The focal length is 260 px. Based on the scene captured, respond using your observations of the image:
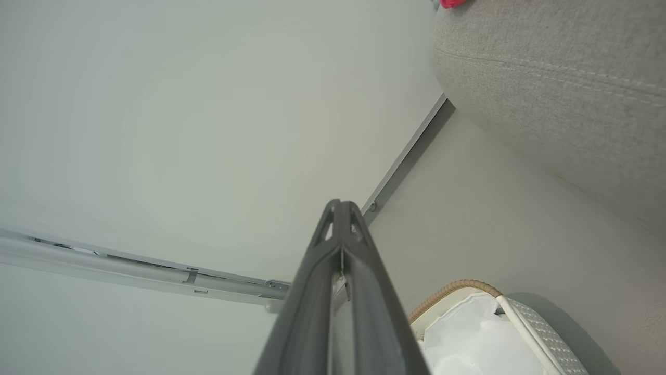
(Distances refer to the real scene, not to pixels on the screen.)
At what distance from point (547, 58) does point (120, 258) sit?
1.008m

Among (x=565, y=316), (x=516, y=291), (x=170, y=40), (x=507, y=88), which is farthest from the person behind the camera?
(x=170, y=40)

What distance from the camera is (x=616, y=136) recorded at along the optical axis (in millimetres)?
151

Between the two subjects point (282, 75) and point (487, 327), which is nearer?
point (487, 327)

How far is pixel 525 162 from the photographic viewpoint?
0.491 m

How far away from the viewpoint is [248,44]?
1.728 feet

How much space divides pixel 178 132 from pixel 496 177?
0.718m

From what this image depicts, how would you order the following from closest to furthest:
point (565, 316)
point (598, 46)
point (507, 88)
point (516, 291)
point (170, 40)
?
1. point (598, 46)
2. point (507, 88)
3. point (565, 316)
4. point (516, 291)
5. point (170, 40)

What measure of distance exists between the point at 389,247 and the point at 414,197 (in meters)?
0.169

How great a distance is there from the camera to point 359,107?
64.1cm

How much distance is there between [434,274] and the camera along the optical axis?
0.595 metres

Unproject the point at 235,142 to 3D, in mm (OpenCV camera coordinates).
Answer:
(-242, -111, 632)

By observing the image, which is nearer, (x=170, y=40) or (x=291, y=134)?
(x=170, y=40)

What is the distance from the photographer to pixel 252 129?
623mm

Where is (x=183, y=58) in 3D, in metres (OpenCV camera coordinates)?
(-0.308, -0.265, 0.515)

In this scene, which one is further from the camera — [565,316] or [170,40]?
[170,40]

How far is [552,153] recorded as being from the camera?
0.761 feet

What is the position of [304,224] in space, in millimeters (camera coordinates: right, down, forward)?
(-91, 119, 813)

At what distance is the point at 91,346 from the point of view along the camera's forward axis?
1.703 feet

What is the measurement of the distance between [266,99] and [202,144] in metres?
0.193

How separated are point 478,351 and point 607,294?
201 mm

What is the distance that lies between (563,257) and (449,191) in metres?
0.273

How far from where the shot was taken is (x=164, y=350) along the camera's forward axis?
0.580m
